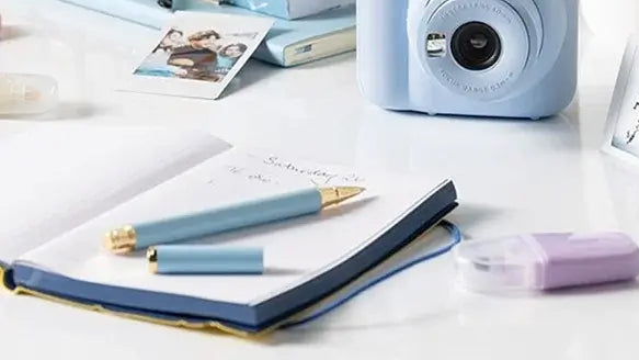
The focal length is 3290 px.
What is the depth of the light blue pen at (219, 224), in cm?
132.6
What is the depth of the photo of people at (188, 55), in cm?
154.4
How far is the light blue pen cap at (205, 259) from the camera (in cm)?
128.9
